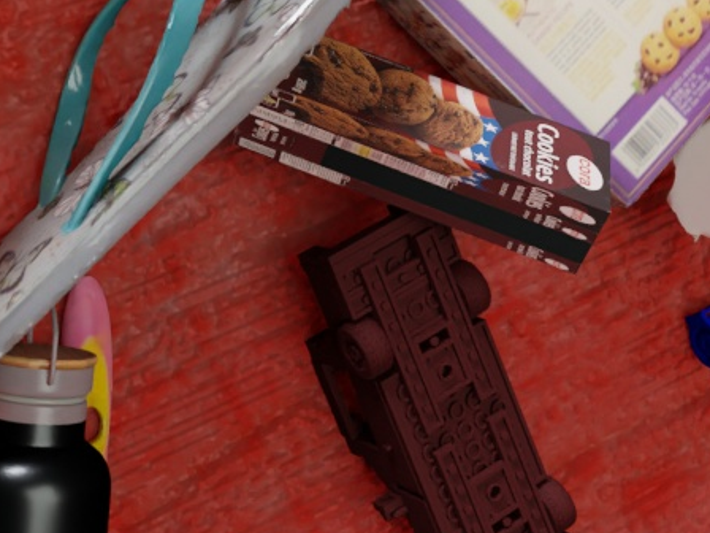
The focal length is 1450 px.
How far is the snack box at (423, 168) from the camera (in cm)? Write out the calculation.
Edges: (276, 87), (609, 214)
Physical size ≈ 14.1 cm
Size in pixels = √((609 - 276)² + (214 - 87)²) = 356 px
Distance = focal length × physical size / size in pixels = 1450 × 14.1 / 356 = 57.4 cm
